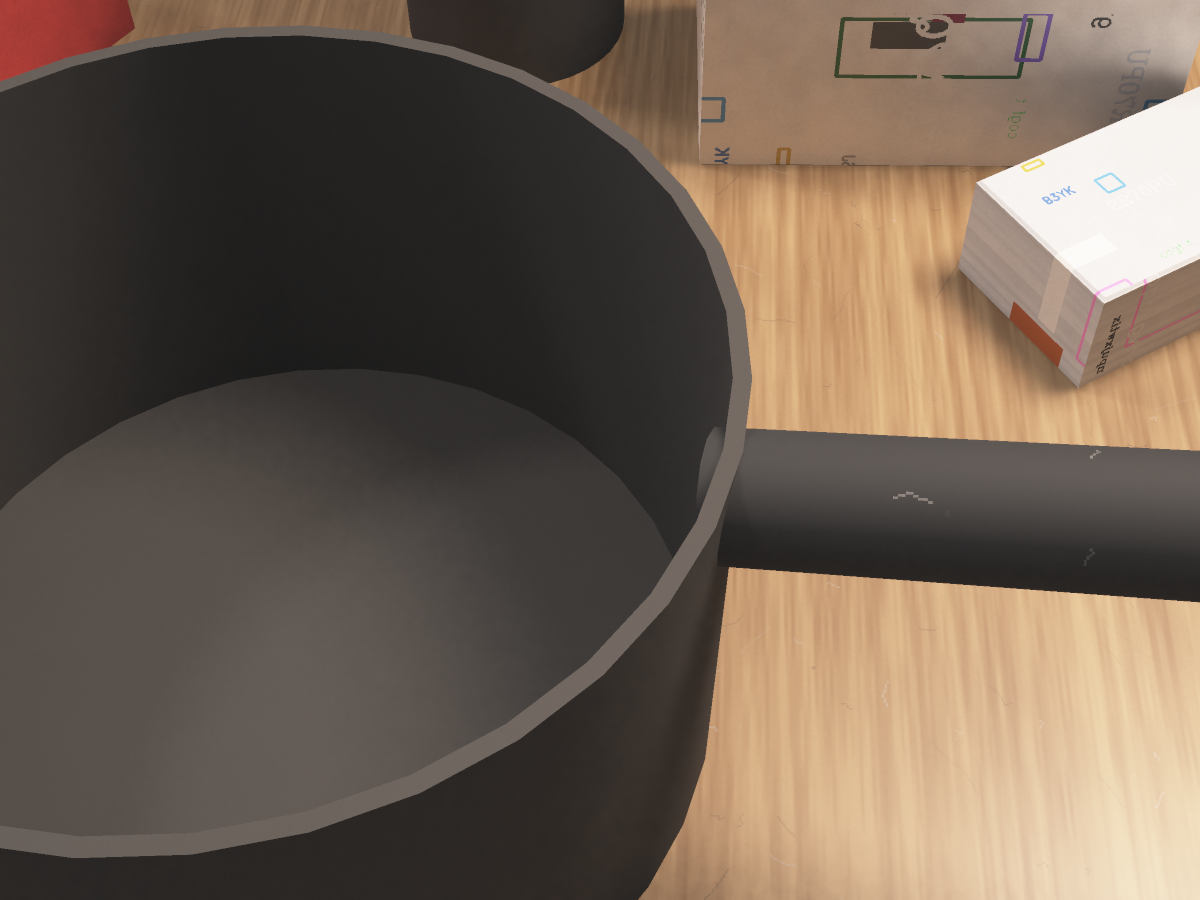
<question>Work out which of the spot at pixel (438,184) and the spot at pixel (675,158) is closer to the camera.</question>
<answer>The spot at pixel (438,184), it seems.</answer>
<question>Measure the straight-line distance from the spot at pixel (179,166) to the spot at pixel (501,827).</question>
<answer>Roughly 16.4 cm.</answer>
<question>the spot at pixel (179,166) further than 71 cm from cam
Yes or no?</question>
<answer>no</answer>
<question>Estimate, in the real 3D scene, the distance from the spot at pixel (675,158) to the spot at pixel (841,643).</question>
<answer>Close to 15.1 cm.</answer>
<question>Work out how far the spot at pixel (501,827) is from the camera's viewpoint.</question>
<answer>Around 24.1 cm.</answer>
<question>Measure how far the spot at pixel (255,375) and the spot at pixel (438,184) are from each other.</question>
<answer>It's about 7.5 cm.</answer>
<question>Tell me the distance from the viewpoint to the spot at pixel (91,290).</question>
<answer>Looks like 35.2 cm.</answer>
